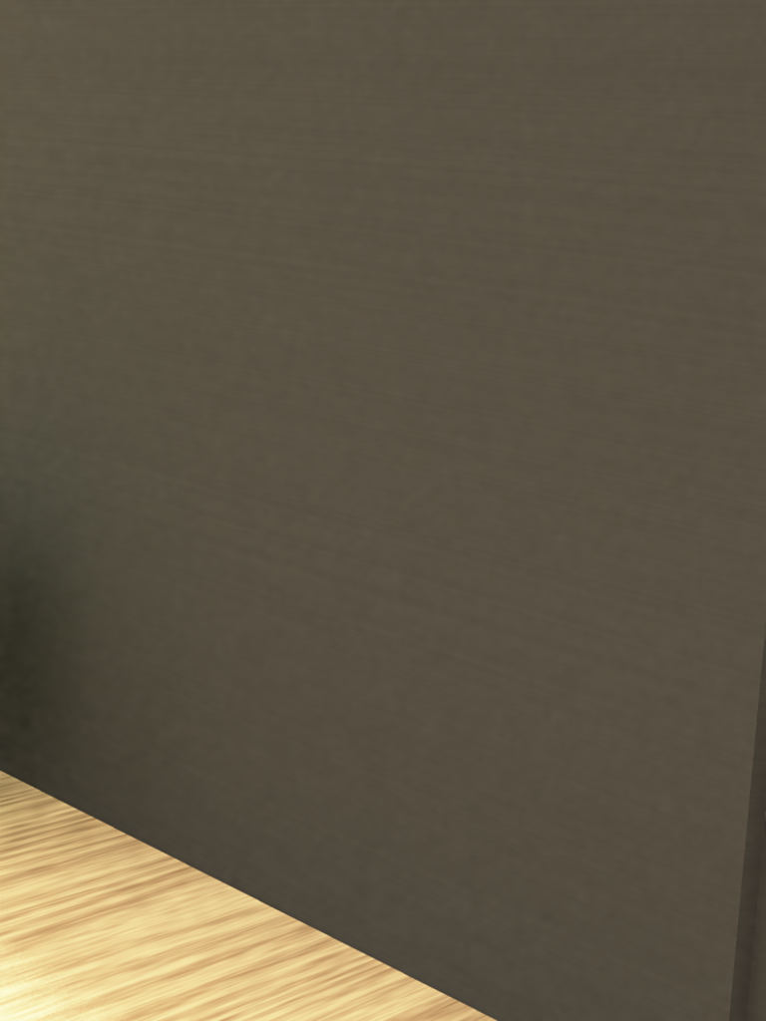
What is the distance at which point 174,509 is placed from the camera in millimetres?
639

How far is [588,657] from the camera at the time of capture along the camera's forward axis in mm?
511

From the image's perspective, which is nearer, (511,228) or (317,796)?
(511,228)

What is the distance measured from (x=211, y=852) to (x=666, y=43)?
0.21 metres

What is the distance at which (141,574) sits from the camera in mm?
652

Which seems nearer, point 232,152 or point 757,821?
point 757,821

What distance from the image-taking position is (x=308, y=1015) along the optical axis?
1.732 ft

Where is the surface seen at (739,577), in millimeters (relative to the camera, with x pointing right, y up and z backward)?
(56, -11, -477)

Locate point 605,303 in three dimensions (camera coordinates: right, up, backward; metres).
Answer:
(0.037, 0.035, -0.508)

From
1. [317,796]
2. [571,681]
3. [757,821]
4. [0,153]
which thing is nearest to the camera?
[757,821]

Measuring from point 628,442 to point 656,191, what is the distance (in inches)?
1.63

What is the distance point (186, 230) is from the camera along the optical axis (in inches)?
25.01

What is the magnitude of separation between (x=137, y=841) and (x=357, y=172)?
162 millimetres

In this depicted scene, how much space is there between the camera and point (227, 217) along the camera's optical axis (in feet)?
2.03

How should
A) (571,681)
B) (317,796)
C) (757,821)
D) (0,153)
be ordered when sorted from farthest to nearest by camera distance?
1. (0,153)
2. (317,796)
3. (571,681)
4. (757,821)

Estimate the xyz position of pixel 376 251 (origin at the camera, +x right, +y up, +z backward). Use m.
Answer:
(-0.001, 0.049, -0.570)

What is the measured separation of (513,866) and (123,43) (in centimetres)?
22.4

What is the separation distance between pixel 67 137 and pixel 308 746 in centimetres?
17.0

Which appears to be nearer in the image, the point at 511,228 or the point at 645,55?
the point at 645,55

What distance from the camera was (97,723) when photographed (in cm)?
66.9

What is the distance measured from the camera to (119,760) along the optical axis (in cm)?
66.0

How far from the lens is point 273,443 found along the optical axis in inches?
23.74

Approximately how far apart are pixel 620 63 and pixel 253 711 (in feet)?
0.55
